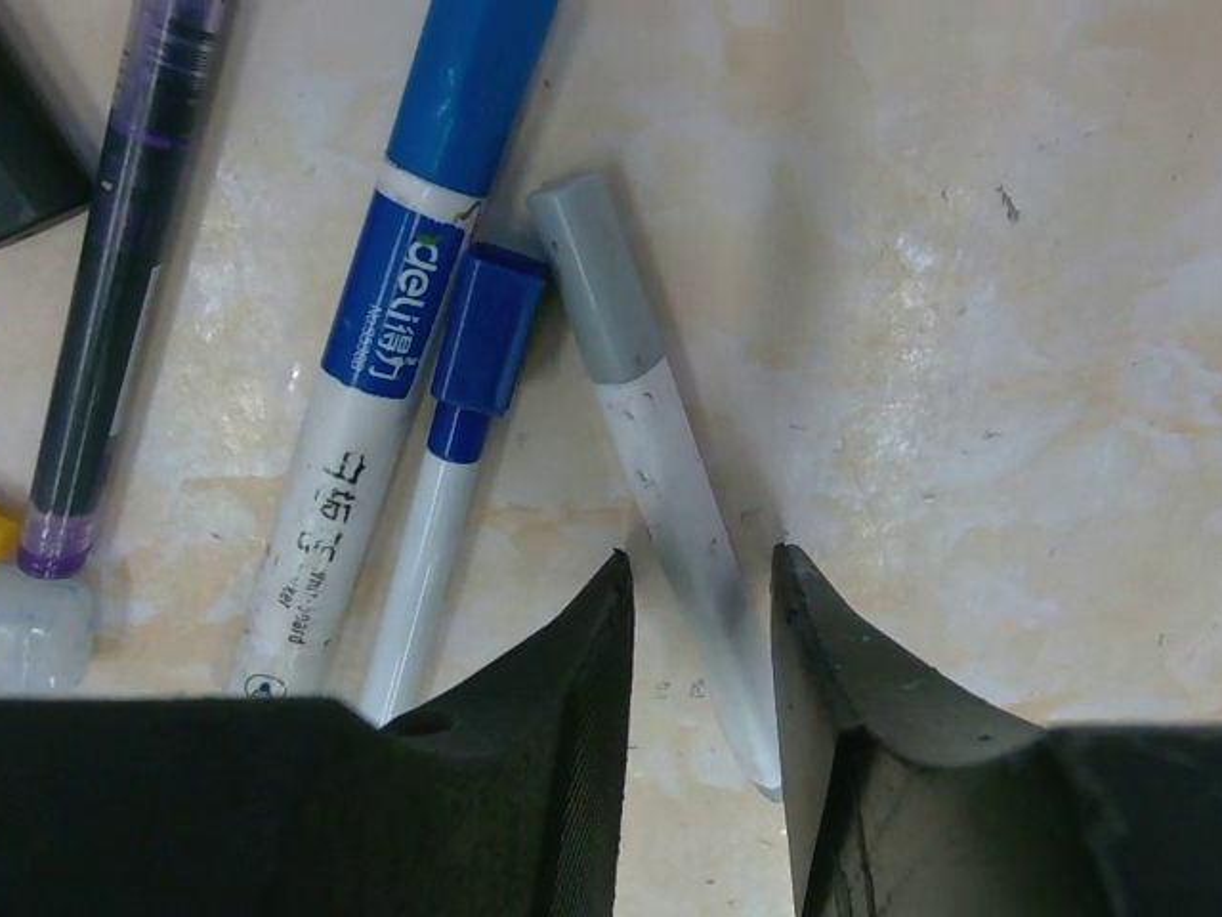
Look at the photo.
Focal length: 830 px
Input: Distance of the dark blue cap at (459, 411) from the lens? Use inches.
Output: 5.1 in
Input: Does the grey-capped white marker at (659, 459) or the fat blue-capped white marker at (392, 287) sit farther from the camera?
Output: the grey-capped white marker
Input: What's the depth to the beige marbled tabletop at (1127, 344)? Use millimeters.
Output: 142 mm
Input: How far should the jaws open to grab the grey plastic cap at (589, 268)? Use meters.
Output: 0.012 m
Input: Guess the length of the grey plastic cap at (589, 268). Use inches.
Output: 1.2 in
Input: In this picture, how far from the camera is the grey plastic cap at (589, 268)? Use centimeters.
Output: 12.3 cm
